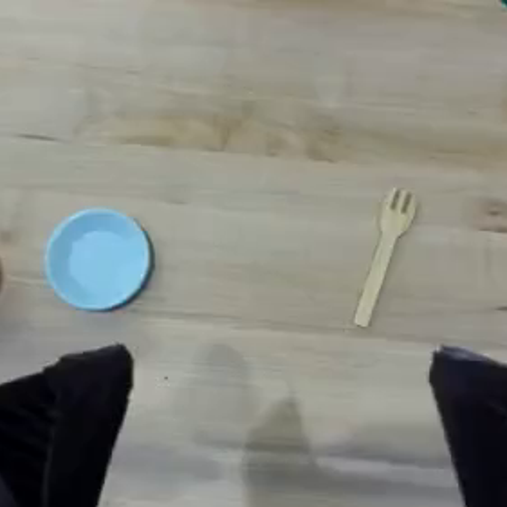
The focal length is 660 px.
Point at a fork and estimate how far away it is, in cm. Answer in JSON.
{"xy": [385, 255], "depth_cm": 49.4}
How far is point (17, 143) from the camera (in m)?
0.523
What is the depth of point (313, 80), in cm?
52.7
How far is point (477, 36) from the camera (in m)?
0.531
